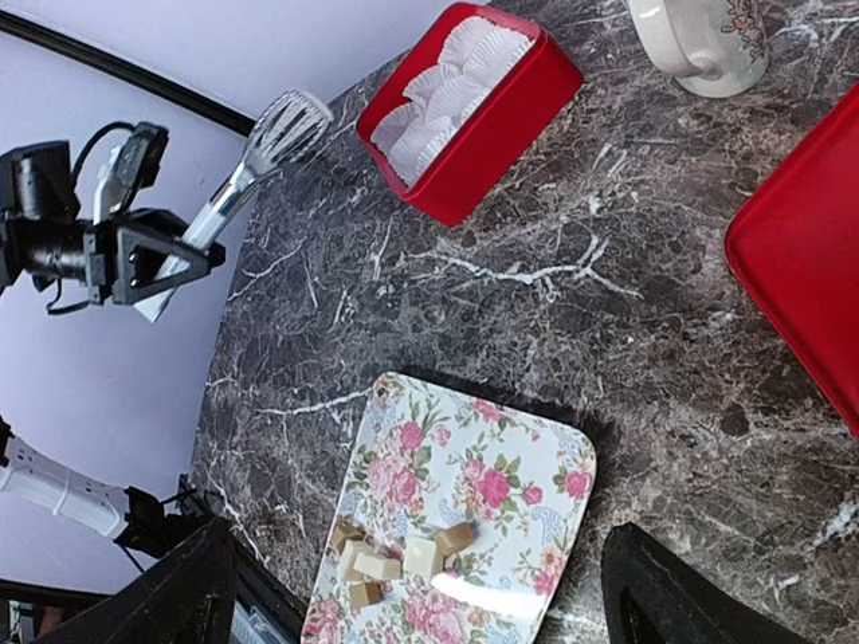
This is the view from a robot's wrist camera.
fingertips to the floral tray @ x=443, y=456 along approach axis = 190 mm
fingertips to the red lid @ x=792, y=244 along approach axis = 122 mm
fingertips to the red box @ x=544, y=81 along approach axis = 299 mm
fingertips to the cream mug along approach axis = 175 mm
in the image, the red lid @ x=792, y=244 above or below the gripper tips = Above
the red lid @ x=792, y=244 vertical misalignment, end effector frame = Up 45 mm
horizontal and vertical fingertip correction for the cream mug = Right 161 mm; up 146 mm
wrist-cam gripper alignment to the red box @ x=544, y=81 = Right 96 mm; up 121 mm
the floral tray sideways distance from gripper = Right 18 mm
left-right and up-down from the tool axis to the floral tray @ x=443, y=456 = Right 18 mm; down 141 mm
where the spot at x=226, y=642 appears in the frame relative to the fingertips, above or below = Below
